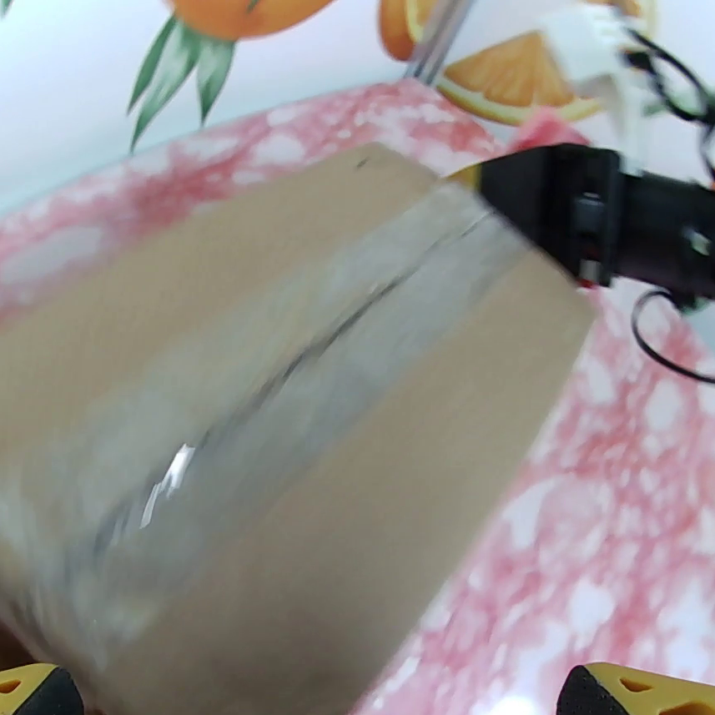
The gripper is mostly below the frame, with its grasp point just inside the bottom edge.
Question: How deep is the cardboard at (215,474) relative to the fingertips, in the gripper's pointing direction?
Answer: Approximately 58mm.

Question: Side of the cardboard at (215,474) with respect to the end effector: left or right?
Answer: Left.

